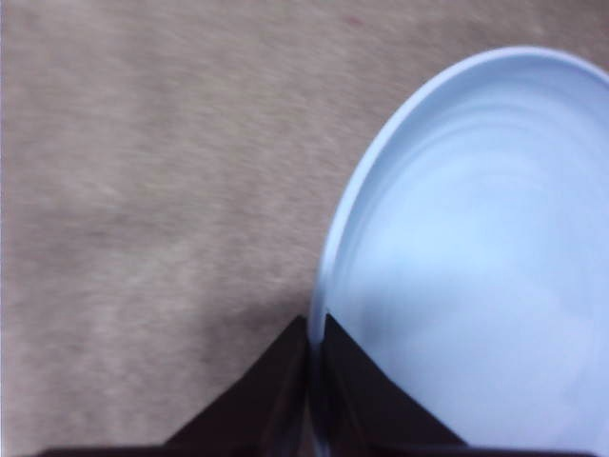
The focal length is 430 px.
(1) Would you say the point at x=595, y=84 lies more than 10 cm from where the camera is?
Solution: Yes
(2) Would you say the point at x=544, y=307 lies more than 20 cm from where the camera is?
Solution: No
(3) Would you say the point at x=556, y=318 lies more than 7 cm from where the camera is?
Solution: Yes
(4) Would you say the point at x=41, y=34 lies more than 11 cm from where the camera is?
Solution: Yes
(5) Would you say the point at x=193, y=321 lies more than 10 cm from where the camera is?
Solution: Yes
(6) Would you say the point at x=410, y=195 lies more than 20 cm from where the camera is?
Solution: No
